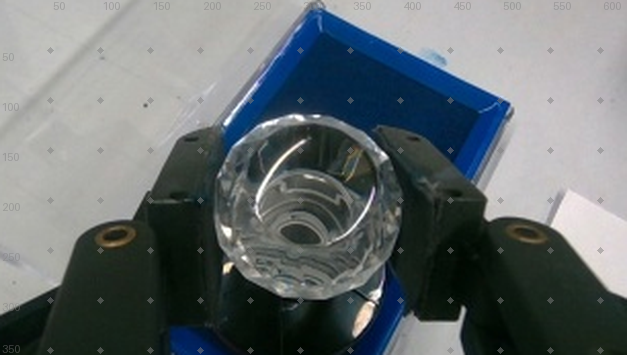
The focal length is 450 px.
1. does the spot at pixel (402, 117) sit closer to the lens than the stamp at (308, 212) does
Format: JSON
{"estimate": false}
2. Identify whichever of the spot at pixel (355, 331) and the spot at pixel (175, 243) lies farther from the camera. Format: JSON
{"estimate": "spot at pixel (355, 331)"}
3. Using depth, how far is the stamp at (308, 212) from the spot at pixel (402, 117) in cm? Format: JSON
{"estimate_cm": 8}
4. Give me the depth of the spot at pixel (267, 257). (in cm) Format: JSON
{"estimate_cm": 9}
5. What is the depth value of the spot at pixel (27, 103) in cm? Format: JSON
{"estimate_cm": 17}
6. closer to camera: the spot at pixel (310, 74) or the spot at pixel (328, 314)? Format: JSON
{"estimate": "spot at pixel (328, 314)"}
